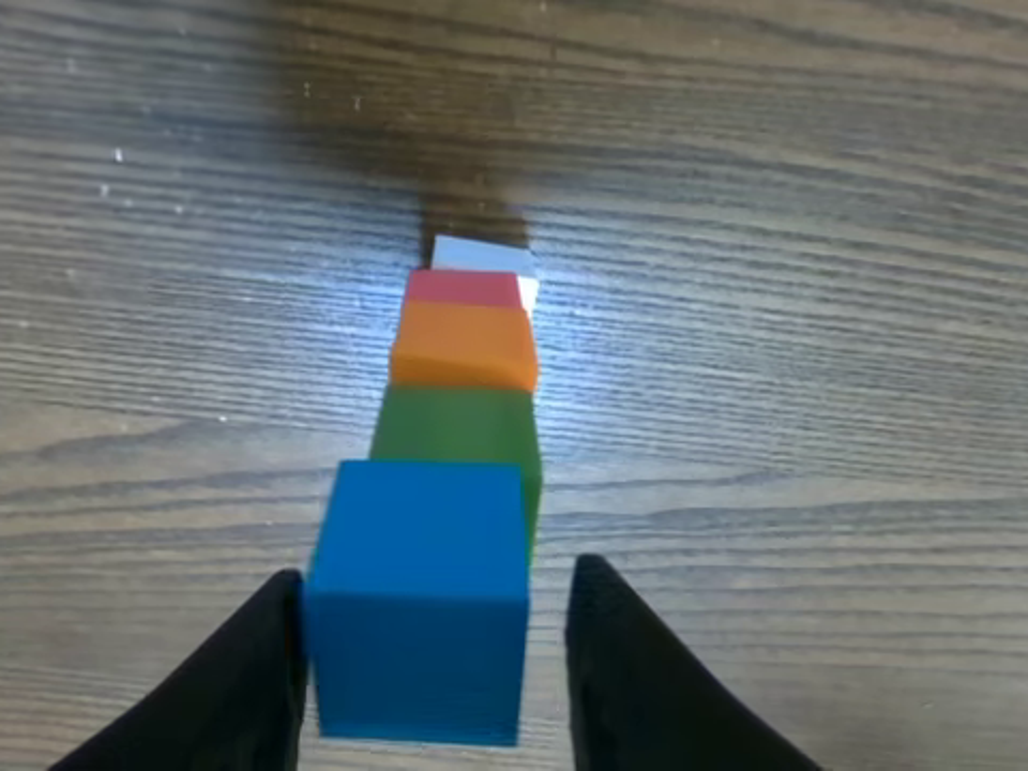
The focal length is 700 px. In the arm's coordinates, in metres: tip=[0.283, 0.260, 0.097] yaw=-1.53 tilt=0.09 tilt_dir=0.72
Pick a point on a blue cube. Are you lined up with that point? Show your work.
Blue cube: pixel (420, 600)
Going straight down, the gripper lands at: (421, 608)
Gap right in the image: about 0.001 m
Gap up in the image: about 0.015 m
Image right, in the arm's axes = (cos(yaw), sin(yaw)) = (cos(-1.53), sin(-1.53)) = (0.041, -0.999)
Image up, in the arm's axes = (-sin(yaw), cos(yaw)) = (0.999, 0.041)
Move = gap right * image right + gap up * image up = 0.001 * (0.041, -0.999) + 0.015 * (0.999, 0.041) = (0.015, 0.000) m
Target = tip + move = (0.283, 0.260) + (0.015, 0.000) = (0.298, 0.260) m
Length of the move = sqrt(0.015^2 + 0.000^2) = 0.015 m
Lined up (within 0.02 m)? 0.015 < 0.02, so yes
